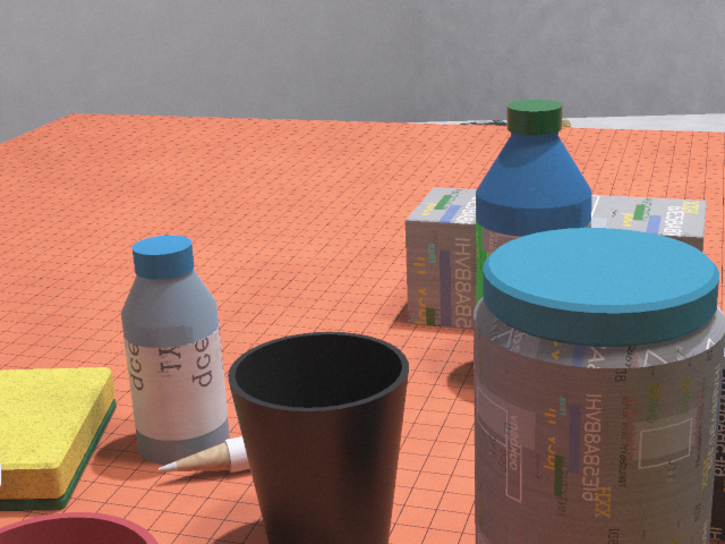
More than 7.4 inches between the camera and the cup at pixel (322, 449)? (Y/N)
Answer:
Y
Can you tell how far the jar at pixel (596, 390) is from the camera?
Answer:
14.3 inches
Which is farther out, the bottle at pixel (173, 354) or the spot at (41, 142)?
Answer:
the spot at (41, 142)
